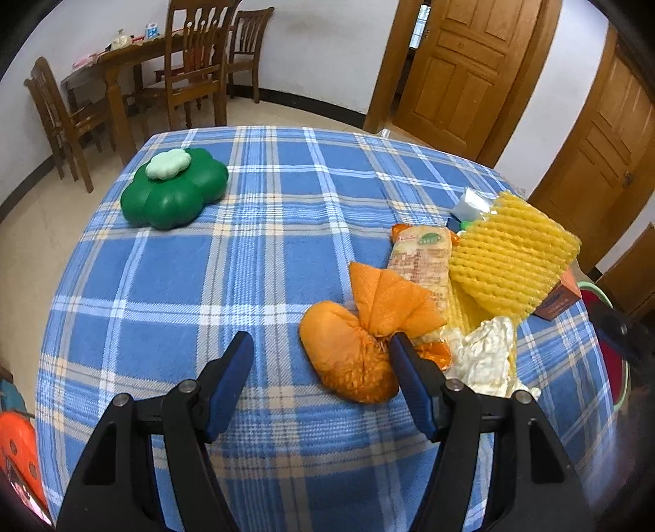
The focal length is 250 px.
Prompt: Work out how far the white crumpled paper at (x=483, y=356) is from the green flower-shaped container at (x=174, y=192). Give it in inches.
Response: 8.3 inches.

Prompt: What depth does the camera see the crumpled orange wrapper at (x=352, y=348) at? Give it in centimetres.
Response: 11.2 centimetres.

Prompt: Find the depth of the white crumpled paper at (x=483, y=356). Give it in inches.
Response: 3.6 inches.

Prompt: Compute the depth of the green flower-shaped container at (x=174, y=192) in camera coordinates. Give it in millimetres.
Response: 151 millimetres.

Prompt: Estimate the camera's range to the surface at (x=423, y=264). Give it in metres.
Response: 0.141 metres.

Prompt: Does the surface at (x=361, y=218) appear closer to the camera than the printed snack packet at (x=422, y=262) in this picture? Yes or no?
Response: No.

